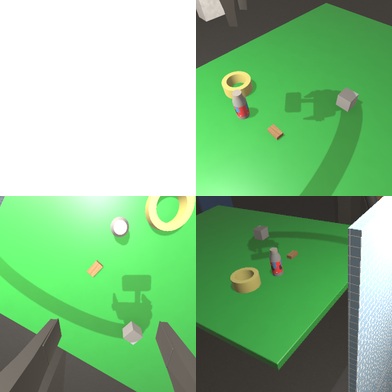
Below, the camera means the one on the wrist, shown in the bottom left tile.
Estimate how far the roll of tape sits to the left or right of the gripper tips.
right 18.5 cm
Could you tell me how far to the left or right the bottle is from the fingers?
right 2.0 cm
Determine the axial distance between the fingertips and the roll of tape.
34.0 cm
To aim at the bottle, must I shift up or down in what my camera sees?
up
